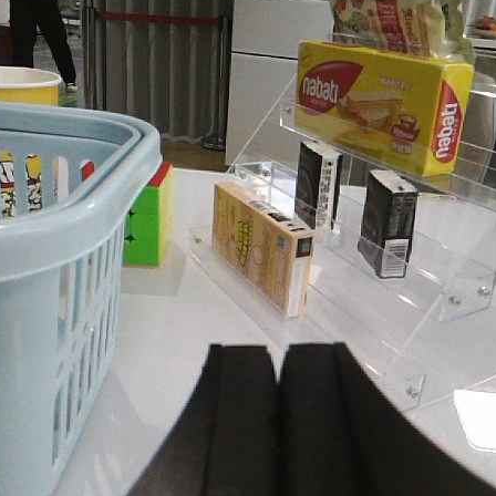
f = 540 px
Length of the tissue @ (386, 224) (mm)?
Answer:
86mm
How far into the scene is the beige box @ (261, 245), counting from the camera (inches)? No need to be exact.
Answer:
20in
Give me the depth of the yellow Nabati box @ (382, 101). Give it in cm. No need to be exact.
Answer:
48cm
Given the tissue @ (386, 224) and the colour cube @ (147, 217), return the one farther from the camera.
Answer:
the colour cube
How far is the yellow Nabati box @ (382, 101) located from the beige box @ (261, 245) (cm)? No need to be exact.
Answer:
17cm
